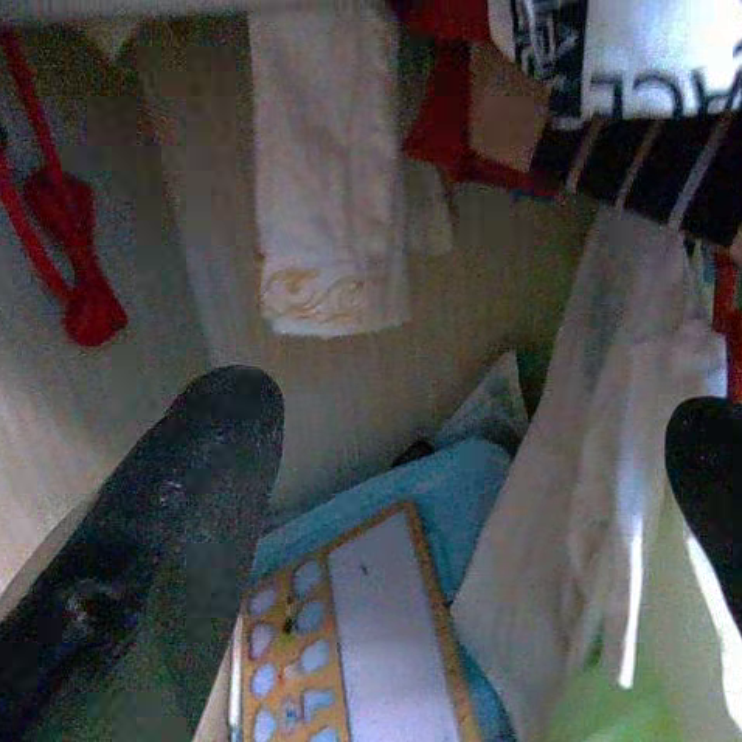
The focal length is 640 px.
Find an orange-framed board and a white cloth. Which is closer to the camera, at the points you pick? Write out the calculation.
Orange-framed board: at (359, 634), depth ≈ 54.7 cm
White cloth: at (328, 183), depth ≈ 33.4 cm
Comparison: 33.4 < 54.7
Closer to the camera: white cloth
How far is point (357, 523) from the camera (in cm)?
62.6
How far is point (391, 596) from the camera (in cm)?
55.5
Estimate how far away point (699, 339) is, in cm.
22.1
